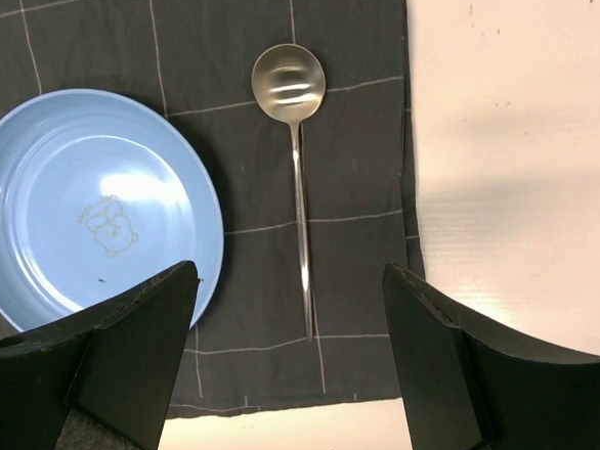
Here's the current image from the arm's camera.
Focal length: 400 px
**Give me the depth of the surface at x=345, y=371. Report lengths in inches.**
12.1 inches

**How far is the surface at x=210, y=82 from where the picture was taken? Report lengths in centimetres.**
28.5 centimetres

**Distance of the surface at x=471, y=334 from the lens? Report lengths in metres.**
0.080 metres

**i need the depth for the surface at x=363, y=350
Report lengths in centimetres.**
30.2 centimetres

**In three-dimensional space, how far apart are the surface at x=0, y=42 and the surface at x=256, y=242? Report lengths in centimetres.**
24.4 centimetres

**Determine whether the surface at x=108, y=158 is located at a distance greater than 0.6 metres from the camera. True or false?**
false

